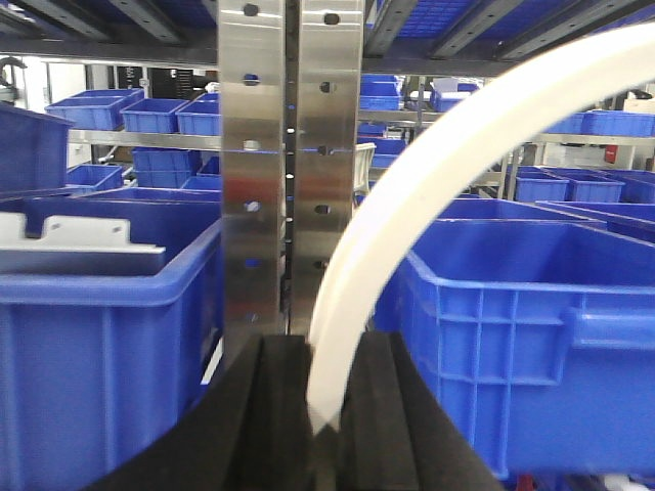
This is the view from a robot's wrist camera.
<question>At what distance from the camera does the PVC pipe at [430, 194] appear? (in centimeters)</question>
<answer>Somewhere near 9.4 centimeters.</answer>
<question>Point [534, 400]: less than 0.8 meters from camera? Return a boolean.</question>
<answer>true</answer>
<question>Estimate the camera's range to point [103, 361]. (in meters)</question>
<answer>Estimated at 0.334 meters.</answer>
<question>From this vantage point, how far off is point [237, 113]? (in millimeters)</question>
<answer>About 369 millimeters from the camera.</answer>
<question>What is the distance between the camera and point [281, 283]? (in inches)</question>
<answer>Depth: 16.6 inches.</answer>
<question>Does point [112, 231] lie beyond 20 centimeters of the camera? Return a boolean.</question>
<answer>true</answer>
